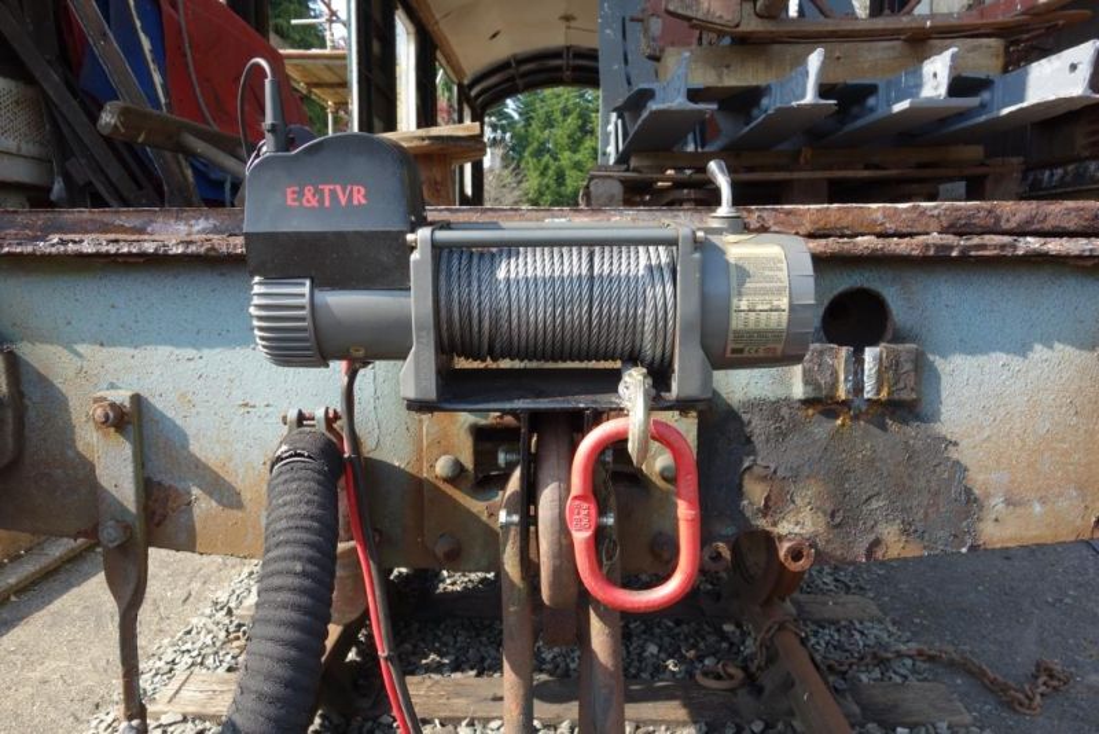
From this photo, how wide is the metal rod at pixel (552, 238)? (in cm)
1.4 cm.
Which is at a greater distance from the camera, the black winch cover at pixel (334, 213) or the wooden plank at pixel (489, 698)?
The wooden plank.
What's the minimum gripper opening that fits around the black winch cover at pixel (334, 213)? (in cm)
16.4 cm.
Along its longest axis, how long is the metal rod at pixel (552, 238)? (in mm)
215 mm.
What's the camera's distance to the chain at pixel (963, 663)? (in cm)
189.1 cm.
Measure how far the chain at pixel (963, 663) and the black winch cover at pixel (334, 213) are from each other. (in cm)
137.1 cm.
